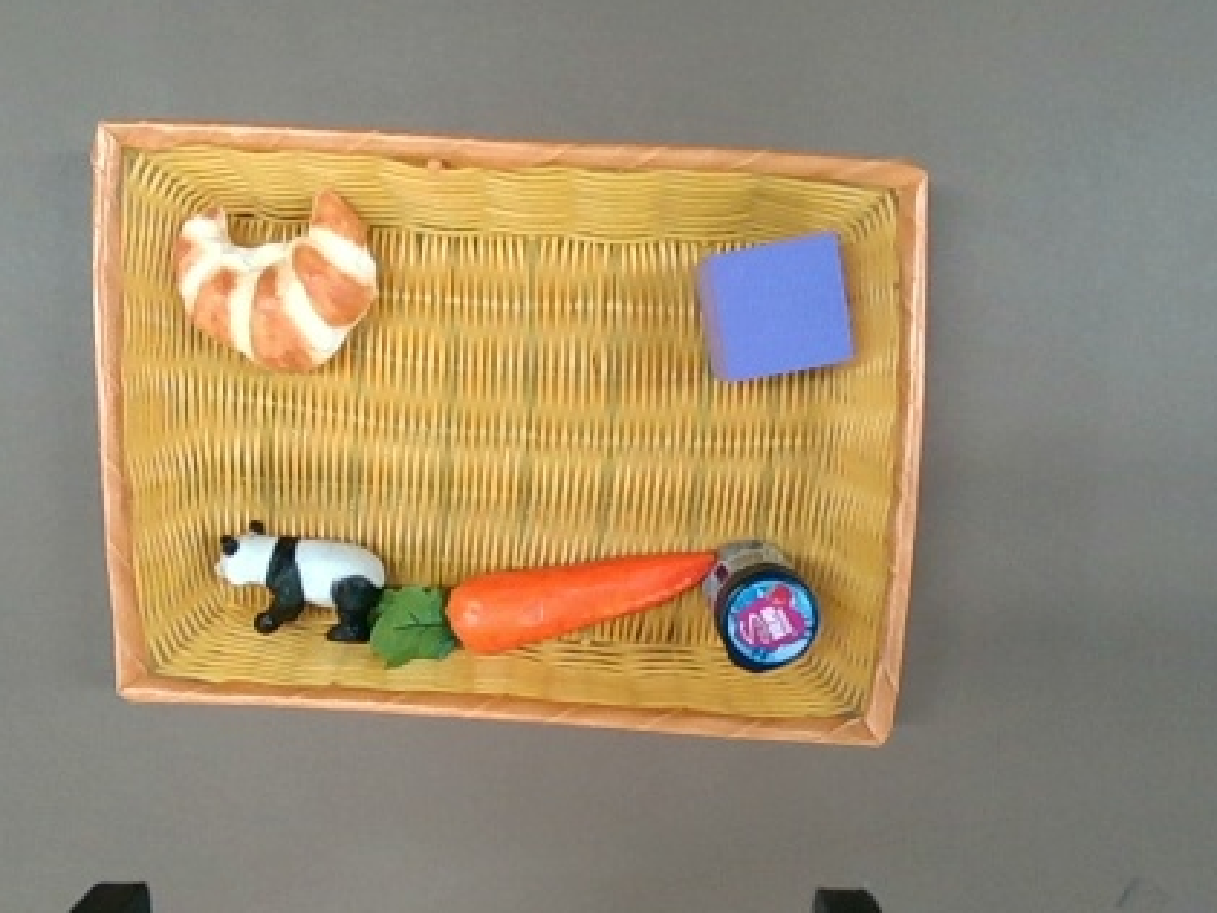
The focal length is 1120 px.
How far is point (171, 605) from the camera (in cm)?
59.0
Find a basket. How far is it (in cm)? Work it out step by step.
Location: (521, 411)
Opposite edges: (103, 411), (917, 453)
Size in pixels = √((917 - 103)² + (453 - 411)²) = 815 px
Actual size ≈ 39.6 cm
Depth = focal length · actual size / size in pixels = 1120 · 39.6 / 815 = 54.4 cm
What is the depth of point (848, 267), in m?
0.556
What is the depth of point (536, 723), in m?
0.568
